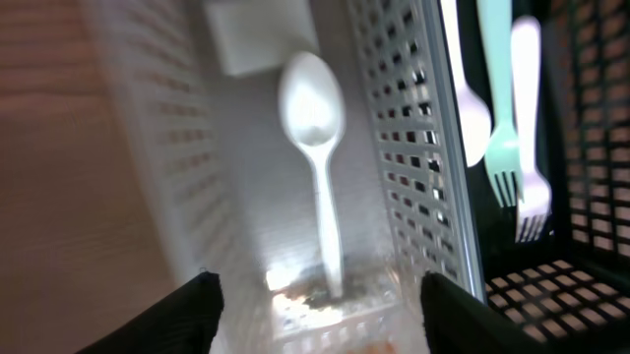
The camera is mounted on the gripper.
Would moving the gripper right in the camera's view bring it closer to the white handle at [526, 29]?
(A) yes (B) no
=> A
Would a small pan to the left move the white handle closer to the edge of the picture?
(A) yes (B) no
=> A
